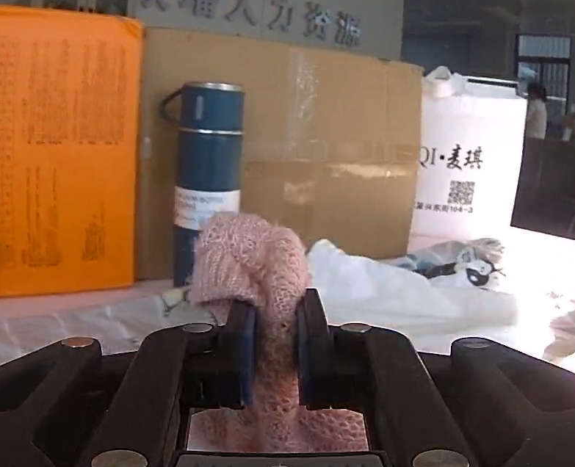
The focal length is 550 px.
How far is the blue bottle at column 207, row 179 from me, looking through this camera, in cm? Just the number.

50.8

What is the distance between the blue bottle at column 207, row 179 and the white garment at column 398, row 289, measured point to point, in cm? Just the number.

20.1

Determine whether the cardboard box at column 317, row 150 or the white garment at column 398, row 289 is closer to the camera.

white garment

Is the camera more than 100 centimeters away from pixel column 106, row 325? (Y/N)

N

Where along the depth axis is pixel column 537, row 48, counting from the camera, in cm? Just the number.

517.0

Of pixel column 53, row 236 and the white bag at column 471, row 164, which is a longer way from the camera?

white bag at column 471, row 164

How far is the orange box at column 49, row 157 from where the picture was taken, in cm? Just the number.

47.5

